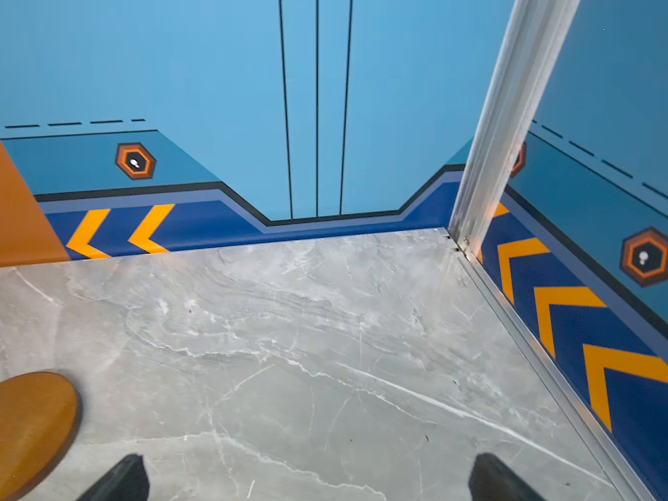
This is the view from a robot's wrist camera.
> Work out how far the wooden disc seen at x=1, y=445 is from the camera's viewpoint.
26.6 centimetres
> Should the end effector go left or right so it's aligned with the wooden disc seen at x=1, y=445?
left
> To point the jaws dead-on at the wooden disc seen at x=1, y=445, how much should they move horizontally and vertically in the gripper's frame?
left 25.1 centimetres; down 14.3 centimetres
